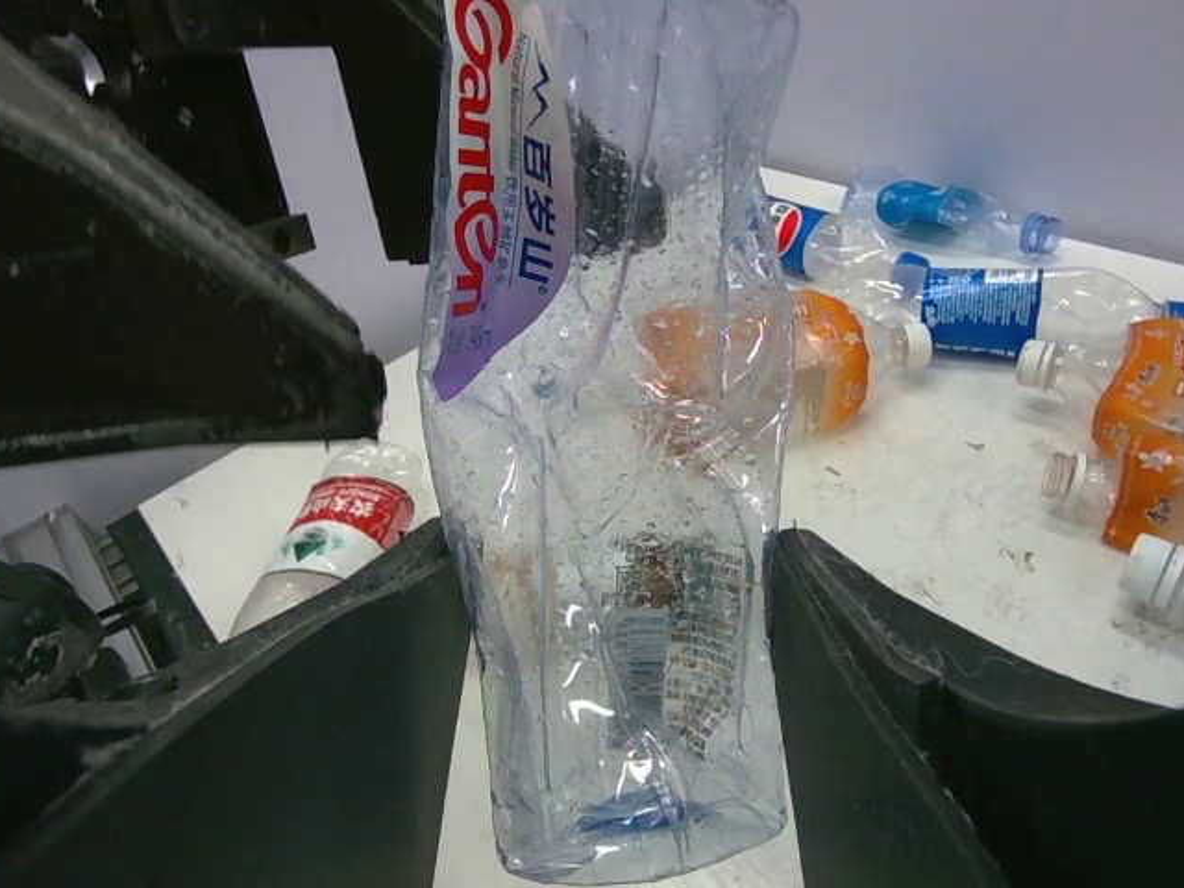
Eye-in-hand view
Which way should I push the blue label seen at (983,300) to get it farther from the purple label seen at (513,195): left or right, from the camera's view?
[1] left [2] right
-> [2] right
Is the claim 'the purple label seen at (513,195) is nearer the camera than the blue label seen at (983,300)' false?
[1] no [2] yes
-> [1] no
Is it false that the purple label seen at (513,195) is closer to the camera than the blue label seen at (983,300)?
[1] no [2] yes
-> [1] no
Someone meant to say 'the left one' of the blue label seen at (983,300) and the purple label seen at (513,195), as the camera sees them, but said 'the right one' by mistake. Which did they intend, the purple label seen at (513,195) or the blue label seen at (983,300)?
[1] the blue label [2] the purple label
-> [2] the purple label
